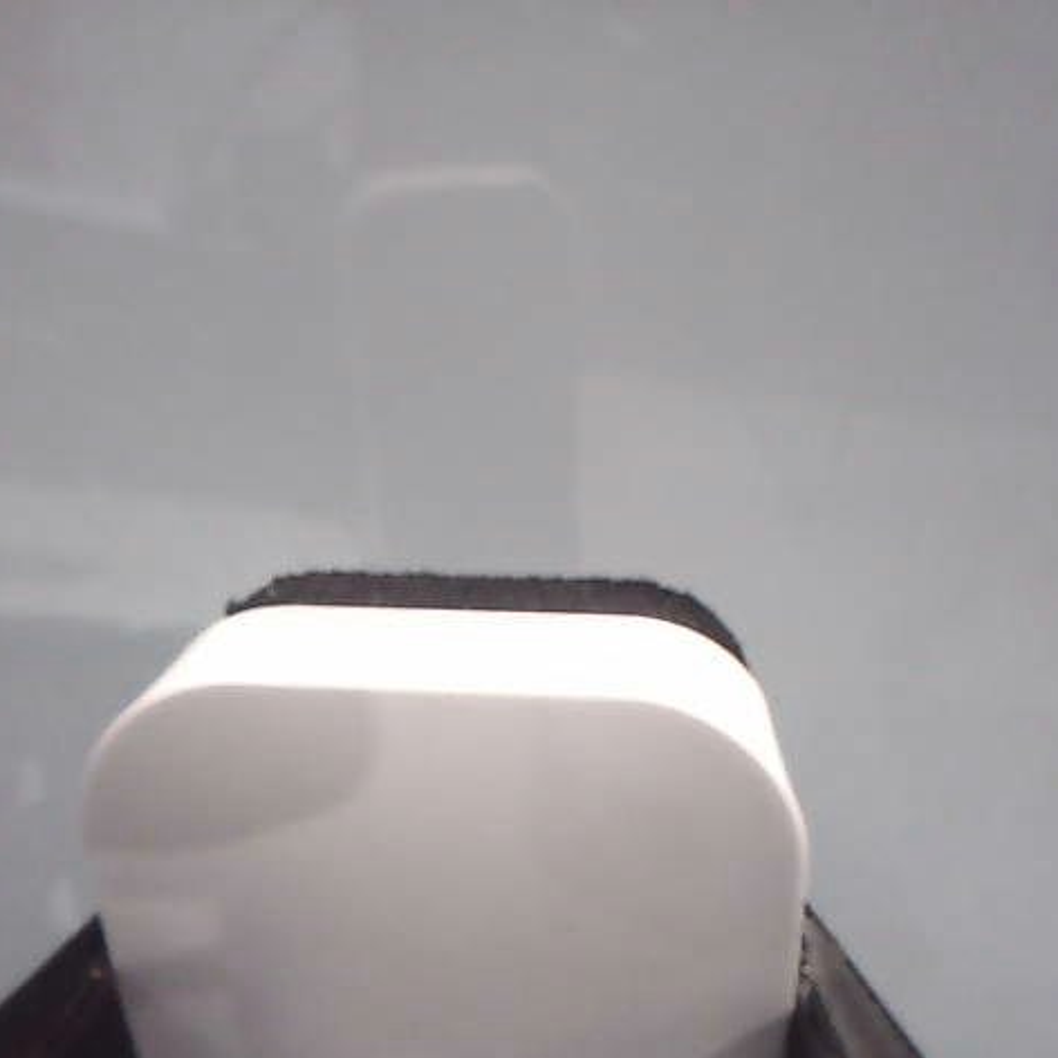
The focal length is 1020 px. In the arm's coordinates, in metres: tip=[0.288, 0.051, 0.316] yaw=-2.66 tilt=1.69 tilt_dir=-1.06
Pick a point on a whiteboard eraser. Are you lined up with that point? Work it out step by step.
Whiteboard eraser: pixel (449, 852)
Spot straight below the gripper: (466, 931)
Error right in the picture ≈ -0.003 m
Error up in the picture ≈ -0.005 m, ignoring height (the point only appears above the landing spot because of the viewpoint)
Picture right, in the arm's axes = (cos(yaw), sin(yaw)) = (cos(-2.66), sin(-2.66)) = (-0.886, -0.463)
Picture up, in the arm's axes = (-sin(yaw), cos(yaw)) = (0.463, -0.886)
Move = error right × picture right + error up × picture up = -0.003 × (-0.886, -0.463) + (-0.005) × (0.463, -0.886) = (0.000, 0.006) m
New position = tip + move = (0.288, 0.051) + (0.000, 0.006) = (0.288, 0.057) m
Length of the move = √(0.000² + 0.006²) = 0.006 m
Lined up (within 0.02 m)? 0.006 < 0.02, so yes
